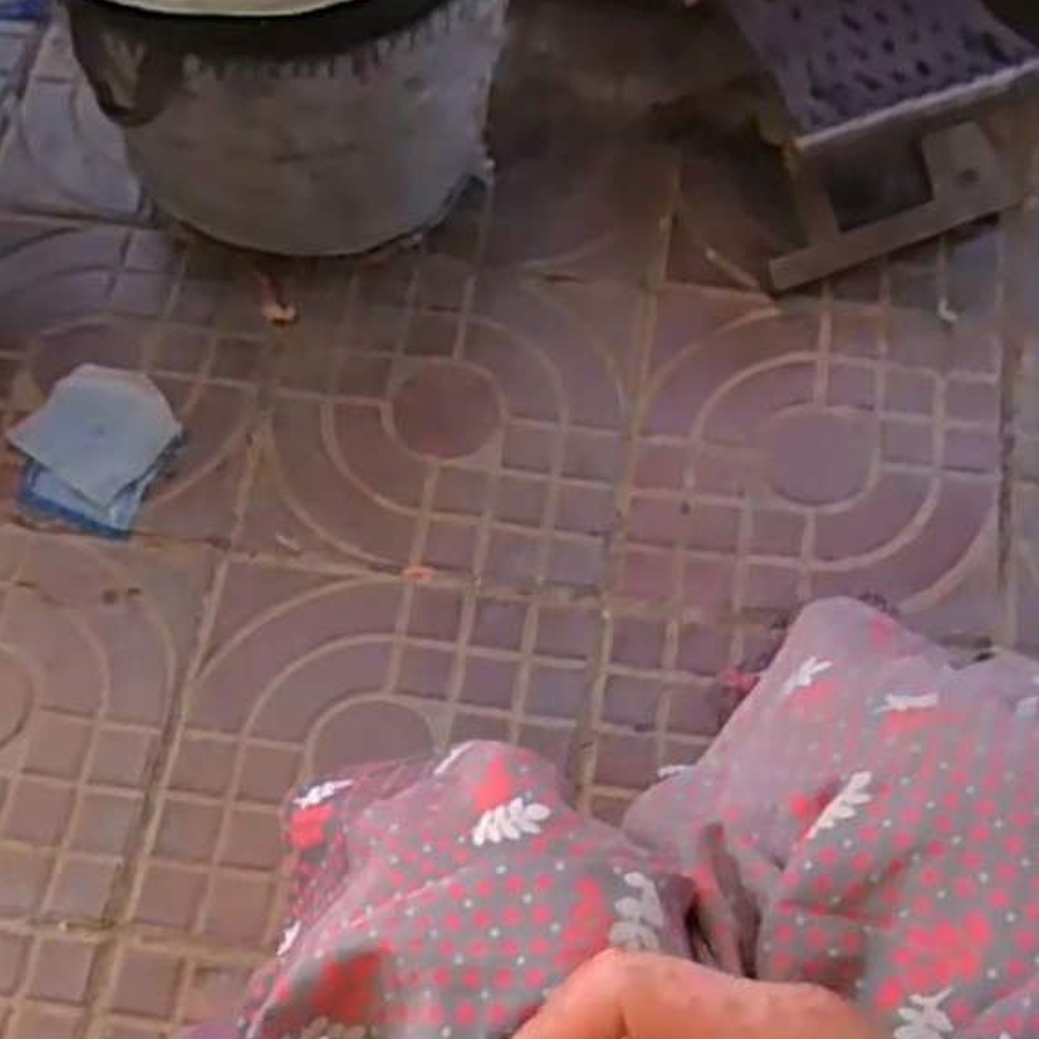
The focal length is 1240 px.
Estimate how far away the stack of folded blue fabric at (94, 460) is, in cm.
100.7
